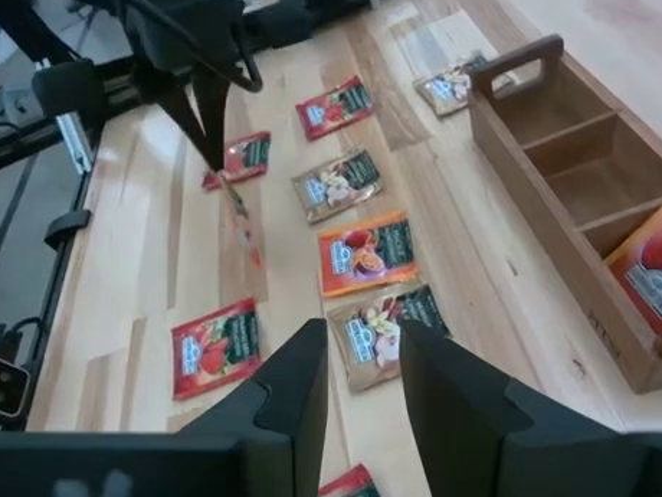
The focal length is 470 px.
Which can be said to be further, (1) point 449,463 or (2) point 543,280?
(2) point 543,280

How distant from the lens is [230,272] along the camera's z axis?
1.347 ft

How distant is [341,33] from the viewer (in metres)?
0.59

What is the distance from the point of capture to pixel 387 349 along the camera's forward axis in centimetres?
31.4

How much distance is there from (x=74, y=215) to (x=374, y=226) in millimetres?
373

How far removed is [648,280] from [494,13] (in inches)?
14.34

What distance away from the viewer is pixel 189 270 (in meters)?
0.43

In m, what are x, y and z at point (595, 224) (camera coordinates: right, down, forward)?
(0.151, -0.014, 0.269)

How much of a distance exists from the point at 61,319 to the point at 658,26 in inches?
24.05

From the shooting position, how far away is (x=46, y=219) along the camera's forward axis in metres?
2.24

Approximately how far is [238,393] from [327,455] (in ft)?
0.81

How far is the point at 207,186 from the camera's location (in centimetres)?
49.6

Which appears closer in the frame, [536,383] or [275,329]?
[536,383]

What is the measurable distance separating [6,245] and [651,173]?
8.689 feet

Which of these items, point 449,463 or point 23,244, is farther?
point 23,244

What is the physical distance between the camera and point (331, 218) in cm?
40.9

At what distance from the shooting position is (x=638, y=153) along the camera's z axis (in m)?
0.30

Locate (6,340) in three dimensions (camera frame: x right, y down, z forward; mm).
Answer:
(-295, 84, 413)

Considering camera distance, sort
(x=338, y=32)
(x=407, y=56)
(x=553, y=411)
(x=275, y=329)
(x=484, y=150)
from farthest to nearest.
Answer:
(x=338, y=32) → (x=407, y=56) → (x=484, y=150) → (x=275, y=329) → (x=553, y=411)

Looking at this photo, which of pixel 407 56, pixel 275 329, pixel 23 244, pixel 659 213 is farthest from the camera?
pixel 23 244

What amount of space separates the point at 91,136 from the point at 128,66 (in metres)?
0.41

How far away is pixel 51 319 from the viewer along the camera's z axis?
17.90 inches

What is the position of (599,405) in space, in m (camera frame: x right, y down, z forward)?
(0.148, 0.087, 0.258)
